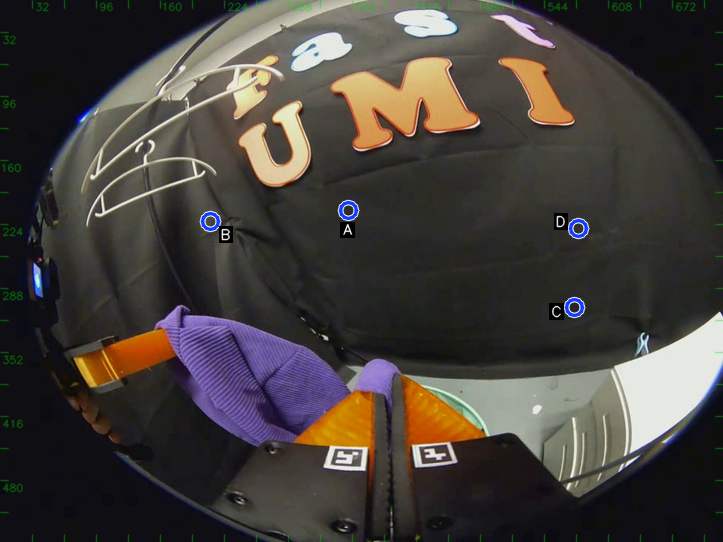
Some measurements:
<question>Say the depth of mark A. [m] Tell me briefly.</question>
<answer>0.787 meters.</answer>
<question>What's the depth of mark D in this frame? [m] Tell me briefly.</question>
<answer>Approximately 0.522 meters.</answer>
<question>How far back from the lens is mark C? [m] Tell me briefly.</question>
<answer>Approximately 0.652 meters.</answer>
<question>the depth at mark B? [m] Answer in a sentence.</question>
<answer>It's roughly 0.948 meters from the lens.</answer>
